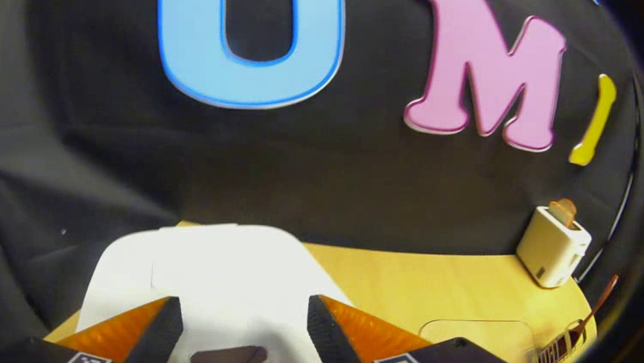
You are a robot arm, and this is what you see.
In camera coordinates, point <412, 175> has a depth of 0.498 m.
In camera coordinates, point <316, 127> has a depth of 0.440 m.
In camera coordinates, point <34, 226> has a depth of 0.374 m.
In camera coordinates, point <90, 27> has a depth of 0.295 m.
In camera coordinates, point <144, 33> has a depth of 0.323 m.
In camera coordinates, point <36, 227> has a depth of 0.380 m.
